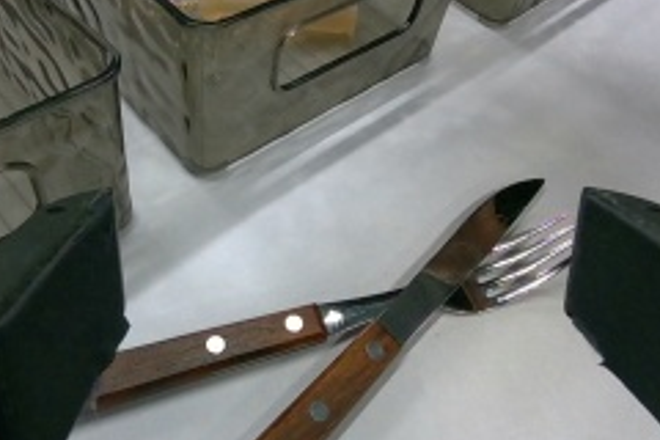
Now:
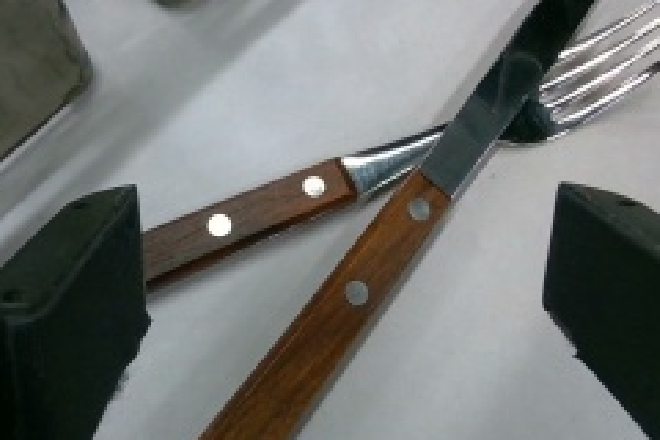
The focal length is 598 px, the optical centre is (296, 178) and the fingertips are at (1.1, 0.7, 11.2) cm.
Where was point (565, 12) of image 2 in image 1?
[501, 214]
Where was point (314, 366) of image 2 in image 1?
out of view
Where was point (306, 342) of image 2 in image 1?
out of view
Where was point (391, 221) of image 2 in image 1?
[352, 356]
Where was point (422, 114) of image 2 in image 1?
[384, 279]
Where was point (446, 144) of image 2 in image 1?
[401, 303]
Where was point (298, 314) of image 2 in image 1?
[270, 424]
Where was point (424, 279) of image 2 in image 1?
[376, 411]
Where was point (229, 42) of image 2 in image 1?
[240, 207]
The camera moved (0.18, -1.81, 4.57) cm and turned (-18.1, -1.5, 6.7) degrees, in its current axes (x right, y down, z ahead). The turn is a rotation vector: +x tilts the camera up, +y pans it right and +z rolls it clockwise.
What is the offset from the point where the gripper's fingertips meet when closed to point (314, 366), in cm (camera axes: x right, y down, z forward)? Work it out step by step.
Same point in image 1: out of view, so can't triangulate
Depth ≈ 14.0 cm
Right of the camera = (x − centre x) × depth ÷ focal length = (314 − 296) × 14.0 ÷ 598 = 0.4 cm
Down from the camera = (y − centre y) × depth ÷ focal length = (366 − 178) × 14.0 ÷ 598 = 4.4 cm
Offset = (right, down, depth) − fingertips = (0.4, 4.4, 14.0) − (1.1, 0.7, 11.2) = (-0.7, 3.7, 2.8) cm
Is that point where the fingertips would close? no
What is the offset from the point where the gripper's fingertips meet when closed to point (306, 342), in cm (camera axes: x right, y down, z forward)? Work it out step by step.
Same point in image 1: out of view, so can't triangulate
Depth ≈ 14.1 cm
Right of the camera = (x − centre x) × depth ÷ focal length = (306 − 296) × 14.1 ÷ 598 = 0.2 cm
Down from the camera = (y − centre y) × depth ÷ focal length = (342 − 178) × 14.1 ÷ 598 = 3.9 cm
Offset = (right, down, depth) − fingertips = (0.2, 3.9, 14.1) − (1.1, 0.7, 11.2) = (-0.9, 3.2, 2.9) cm
Is that point where the fingertips would close? no
